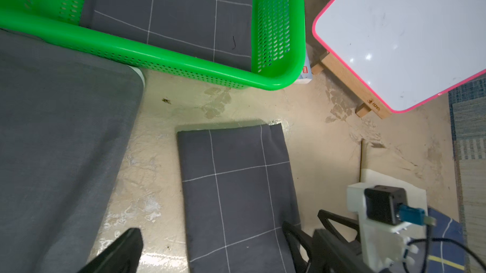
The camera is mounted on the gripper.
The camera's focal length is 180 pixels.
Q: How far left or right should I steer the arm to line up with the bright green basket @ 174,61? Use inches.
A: Left: 2 in
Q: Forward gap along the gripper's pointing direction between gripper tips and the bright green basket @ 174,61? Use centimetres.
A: Around 14 cm
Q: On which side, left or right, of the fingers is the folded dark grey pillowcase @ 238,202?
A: Right
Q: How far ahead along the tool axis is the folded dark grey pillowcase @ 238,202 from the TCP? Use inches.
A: Around 5 in
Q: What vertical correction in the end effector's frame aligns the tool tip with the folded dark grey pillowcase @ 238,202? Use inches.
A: Down: 5 in
